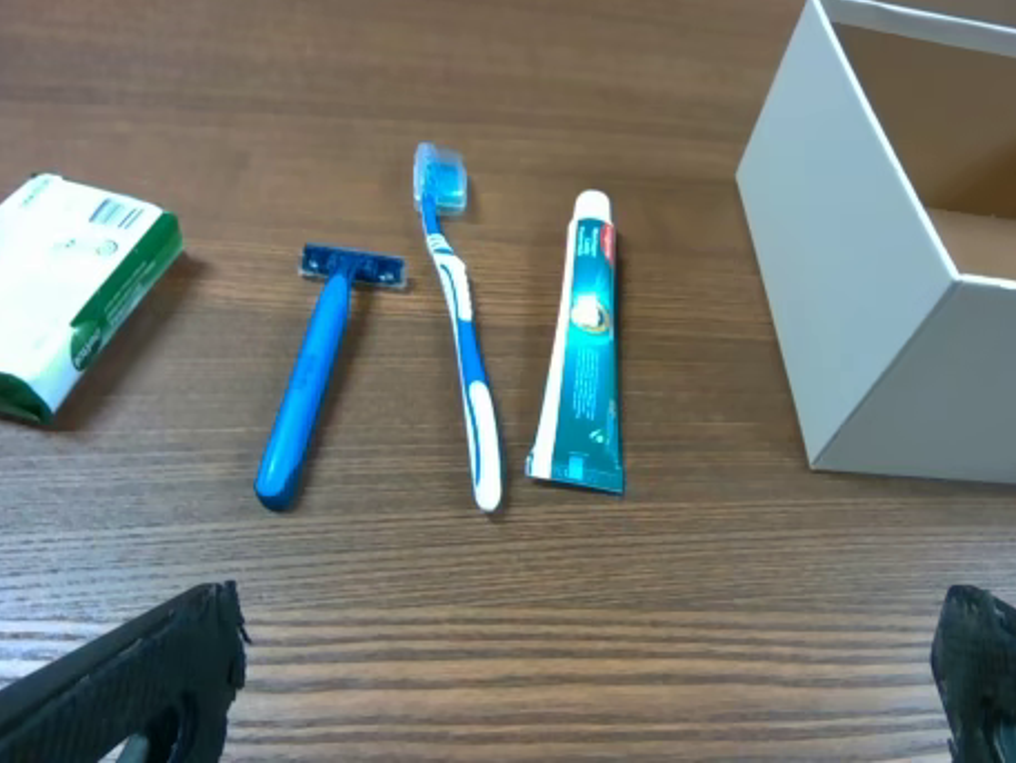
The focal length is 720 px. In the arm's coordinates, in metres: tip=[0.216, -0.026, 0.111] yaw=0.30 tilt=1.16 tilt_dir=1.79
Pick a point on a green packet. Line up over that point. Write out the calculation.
Green packet: pixel (1, 319)
Where the gripper would land: below the image
Offset right in the image ≈ -0.171 m
Offset up in the image ≈ 0.121 m
Image right, in the arm's axes = (cos(yaw), sin(yaw)) = (cos(0.30), sin(0.30)) = (0.955, 0.296)
Image up, in the arm's axes = (-sin(yaw), cos(yaw)) = (-0.296, 0.955)
Move = offset right · image right + offset up · image up = -0.171 · (0.955, 0.296) + 0.121 · (-0.296, 0.955) = (-0.199, 0.065) m
Target = tip + move = (0.216, -0.026) + (-0.199, 0.065) = (0.017, 0.039) m
Distance to move = √((-0.199)² + 0.065²) = 0.209 m
Lined up to begin with (within 0.02 m)? 0.209 ≥ 0.02, so no
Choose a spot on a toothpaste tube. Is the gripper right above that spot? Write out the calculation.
Toothpaste tube: pixel (574, 459)
Where the gripper would land: below the image
Offset right in the image ≈ 0.017 m
Offset up in the image ≈ 0.103 m
Image right, in the arm's axes = (cos(yaw), sin(yaw)) = (cos(0.30), sin(0.30)) = (0.955, 0.296)
Image up, in the arm's axes = (-sin(yaw), cos(yaw)) = (-0.296, 0.955)
Move = offset right · image right + offset up · image up = 0.017 · (0.955, 0.296) + 0.103 · (-0.296, 0.955) = (-0.014, 0.103) m
Target = tip + move = (0.216, -0.026) + (-0.014, 0.103) = (0.202, 0.077) m
Distance to move = √((-0.014)² + 0.103²) = 0.104 m
Lined up (within 0.02 m)? 0.104 ≥ 0.02, so no
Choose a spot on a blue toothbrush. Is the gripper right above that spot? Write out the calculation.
Blue toothbrush: pixel (441, 174)
Where the gripper would land: below the image
Offset right in the image ≈ -0.050 m
Offset up in the image ≈ 0.248 m
Image right, in the arm's axes = (cos(yaw), sin(yaw)) = (cos(0.30), sin(0.30)) = (0.955, 0.296)
Image up, in the arm's axes = (-sin(yaw), cos(yaw)) = (-0.296, 0.955)
Move = offset right · image right + offset up · image up = -0.050 · (0.955, 0.296) + 0.248 · (-0.296, 0.955) = (-0.121, 0.222) m
Target = tip + move = (0.216, -0.026) + (-0.121, 0.222) = (0.095, 0.196) m
Distance to move = √((-0.121)² + 0.222²) = 0.253 m
Lined up (within 0.02 m)? 0.253 ≥ 0.02, so no
